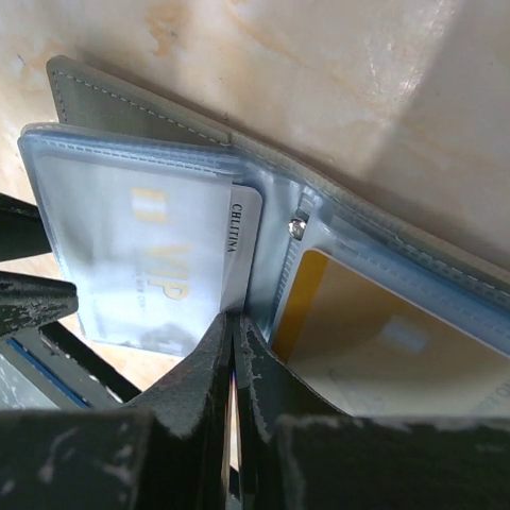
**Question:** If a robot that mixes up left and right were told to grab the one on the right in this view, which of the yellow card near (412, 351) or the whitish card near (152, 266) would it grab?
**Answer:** the whitish card

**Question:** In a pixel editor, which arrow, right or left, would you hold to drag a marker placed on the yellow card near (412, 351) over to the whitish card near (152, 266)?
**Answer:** left

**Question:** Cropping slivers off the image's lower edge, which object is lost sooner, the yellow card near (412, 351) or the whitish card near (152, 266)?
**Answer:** the yellow card

